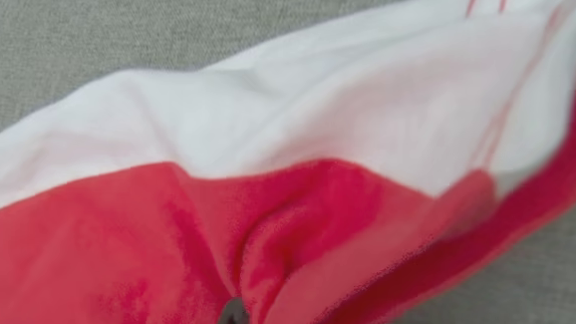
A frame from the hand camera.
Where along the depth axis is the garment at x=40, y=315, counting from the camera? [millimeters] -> 135 millimeters
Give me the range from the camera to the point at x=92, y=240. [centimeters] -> 13.7 centimeters
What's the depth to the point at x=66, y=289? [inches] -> 5.3 inches
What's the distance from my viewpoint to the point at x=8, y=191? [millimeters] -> 157 millimeters
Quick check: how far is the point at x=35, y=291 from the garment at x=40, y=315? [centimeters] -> 0.8 centimeters
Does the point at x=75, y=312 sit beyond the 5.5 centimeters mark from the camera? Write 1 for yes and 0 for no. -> 1
